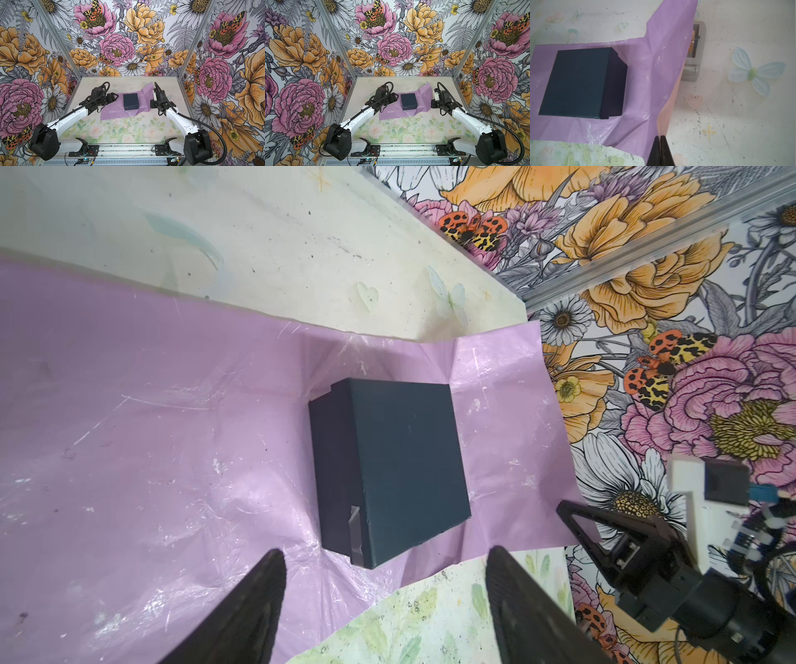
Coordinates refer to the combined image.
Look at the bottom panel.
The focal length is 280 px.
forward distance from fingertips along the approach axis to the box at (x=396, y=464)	123 millimetres.
